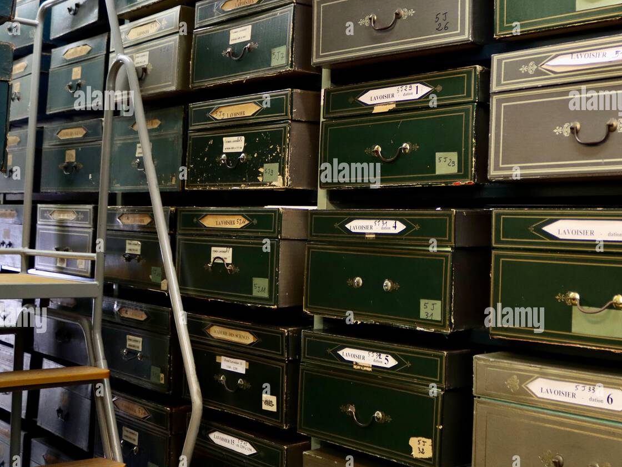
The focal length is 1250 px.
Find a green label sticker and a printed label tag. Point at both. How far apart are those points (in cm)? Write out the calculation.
Green label sticker: at (597, 322), depth ~ 163.1 cm
Printed label tag: at (598, 229), depth ~ 164.4 cm
Offset in the image plane ~ 12.1 cm
Depth offset = 164.4 - 163.1 = 1.3 cm
Total distance = sqrt(offset in the image plane**2 + depth offset**2) = sqrt(12.1**2 + 1.3**2) = 12.2 cm
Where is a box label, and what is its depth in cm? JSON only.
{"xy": [581, 393], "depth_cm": 164.2}
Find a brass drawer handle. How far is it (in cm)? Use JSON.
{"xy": [612, 302], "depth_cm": 161.5}
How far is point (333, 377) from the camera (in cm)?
198.0
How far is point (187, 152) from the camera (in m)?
2.39
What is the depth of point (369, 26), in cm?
198.6
